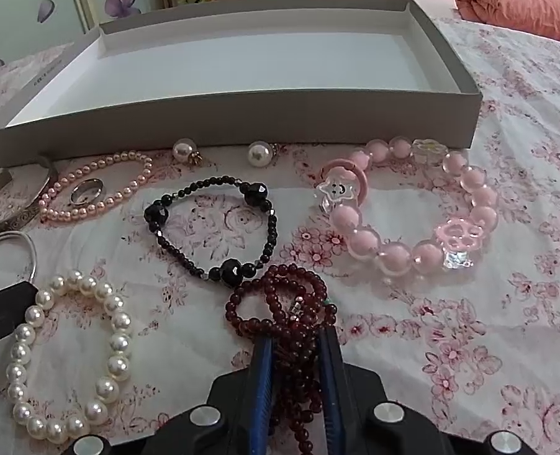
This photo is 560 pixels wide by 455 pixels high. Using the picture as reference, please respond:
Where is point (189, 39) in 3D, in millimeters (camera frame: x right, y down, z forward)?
(-90, -185, 338)

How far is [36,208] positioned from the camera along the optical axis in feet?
0.634

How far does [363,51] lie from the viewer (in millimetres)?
283

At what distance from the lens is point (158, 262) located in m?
0.159

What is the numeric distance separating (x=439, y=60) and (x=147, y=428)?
0.271 meters

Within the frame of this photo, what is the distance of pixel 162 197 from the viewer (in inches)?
7.12

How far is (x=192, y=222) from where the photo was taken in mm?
174

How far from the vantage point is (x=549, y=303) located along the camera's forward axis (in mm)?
125

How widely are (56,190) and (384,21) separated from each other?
310mm

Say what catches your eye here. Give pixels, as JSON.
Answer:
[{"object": "black bead bracelet", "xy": [213, 228]}, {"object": "dark red bead strand", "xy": [291, 327]}]

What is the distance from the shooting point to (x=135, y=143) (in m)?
0.211

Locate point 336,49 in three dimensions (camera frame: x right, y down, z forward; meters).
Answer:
(0.045, -0.146, 0.289)

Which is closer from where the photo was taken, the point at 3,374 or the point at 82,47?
the point at 3,374

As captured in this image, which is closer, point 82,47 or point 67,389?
point 67,389

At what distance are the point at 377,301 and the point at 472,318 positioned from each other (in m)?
0.037

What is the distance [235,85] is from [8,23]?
126.3 cm

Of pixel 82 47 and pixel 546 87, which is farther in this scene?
pixel 82 47

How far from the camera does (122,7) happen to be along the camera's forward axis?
1576mm
